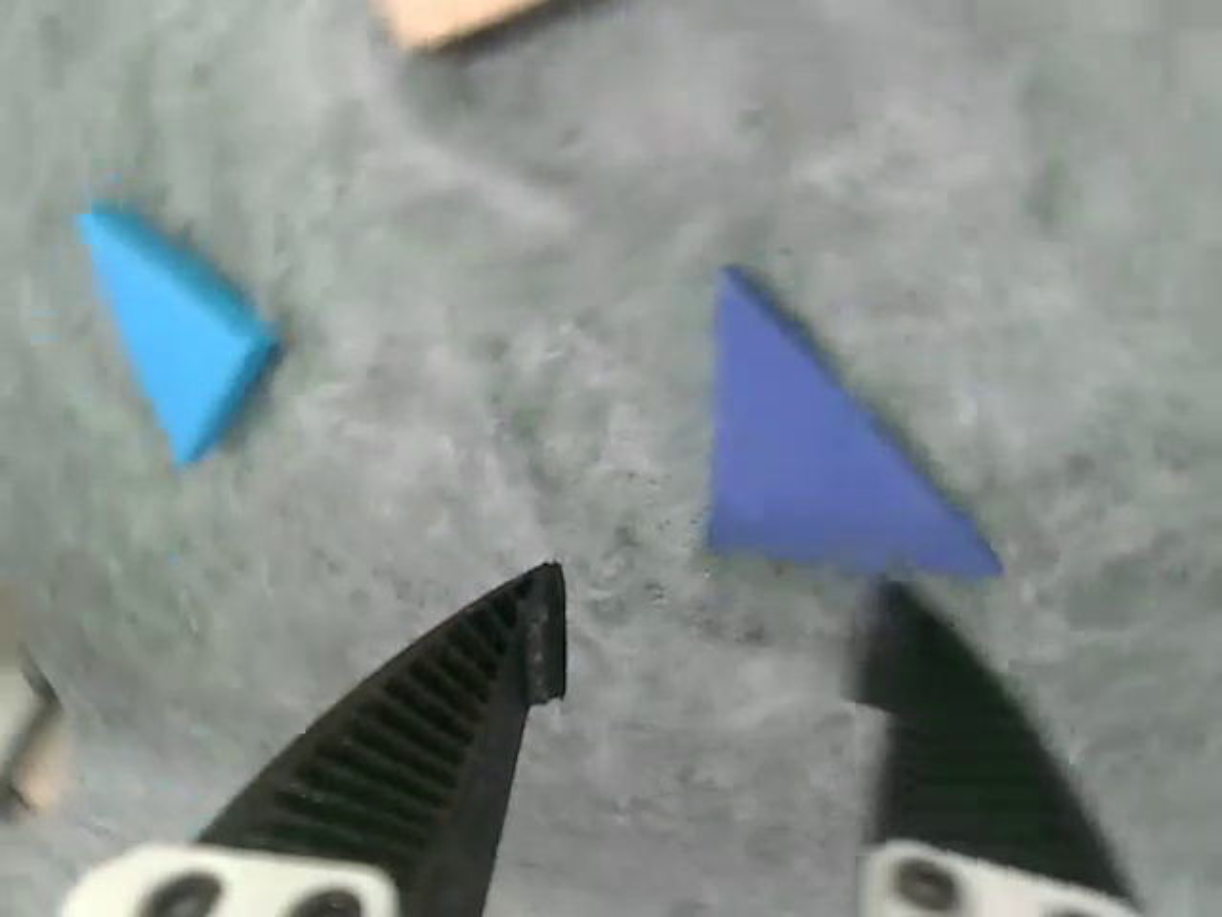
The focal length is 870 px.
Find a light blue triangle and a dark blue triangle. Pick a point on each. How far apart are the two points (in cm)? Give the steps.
Light blue triangle: at (182, 344), depth: about 14.4 cm
Dark blue triangle: at (814, 461), depth: about 14.3 cm
Difference in the image plane: about 10.6 cm
Depth difference = 14.4 - 14.3 = 0.1 cm
Straight-line distance = sqrt(difference in the image plane^2 + depth difference^2) = sqrt(10.6^2 + 0.1^2) = 10.6 cm
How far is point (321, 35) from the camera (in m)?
0.126
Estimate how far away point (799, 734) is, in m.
0.176
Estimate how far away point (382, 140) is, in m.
0.132
